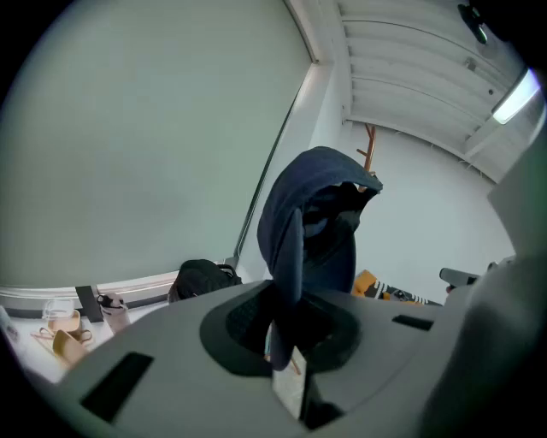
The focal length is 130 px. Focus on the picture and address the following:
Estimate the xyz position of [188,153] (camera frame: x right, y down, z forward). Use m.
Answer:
(-0.350, -0.263, 0.430)

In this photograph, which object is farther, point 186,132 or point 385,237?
point 385,237

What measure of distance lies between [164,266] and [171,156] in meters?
0.493

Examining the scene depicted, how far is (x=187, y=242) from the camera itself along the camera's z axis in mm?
565

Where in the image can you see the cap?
(312, 205)

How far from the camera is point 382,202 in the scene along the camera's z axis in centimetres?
128.1

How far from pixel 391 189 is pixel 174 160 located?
198.4 cm

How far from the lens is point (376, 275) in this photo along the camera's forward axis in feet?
4.086

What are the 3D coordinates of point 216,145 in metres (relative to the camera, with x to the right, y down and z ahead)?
(-0.268, -0.334, 0.515)

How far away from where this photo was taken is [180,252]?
0.543 meters

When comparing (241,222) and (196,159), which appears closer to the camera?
(196,159)

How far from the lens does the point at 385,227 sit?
4.098 ft

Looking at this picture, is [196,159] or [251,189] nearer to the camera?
[196,159]

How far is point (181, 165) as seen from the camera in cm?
42.7

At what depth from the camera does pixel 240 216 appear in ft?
2.732

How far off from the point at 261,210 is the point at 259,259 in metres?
0.340

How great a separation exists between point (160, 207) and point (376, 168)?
2044mm

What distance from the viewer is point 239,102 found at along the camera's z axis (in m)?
0.496
